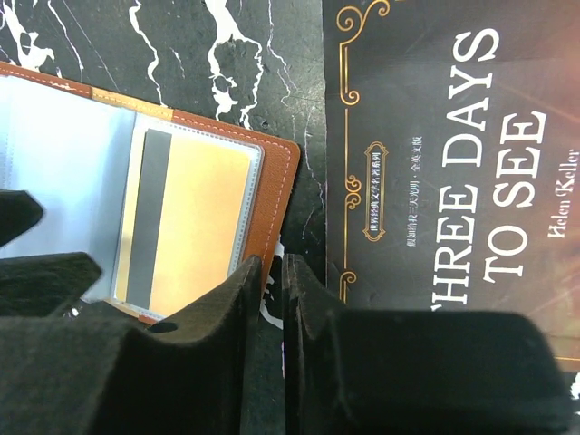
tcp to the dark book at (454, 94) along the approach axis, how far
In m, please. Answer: approx. 0.029 m
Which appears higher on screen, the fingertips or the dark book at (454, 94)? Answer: the dark book at (454, 94)
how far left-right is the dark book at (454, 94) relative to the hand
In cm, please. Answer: right 6.6 cm
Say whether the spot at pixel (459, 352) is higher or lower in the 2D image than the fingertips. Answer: lower
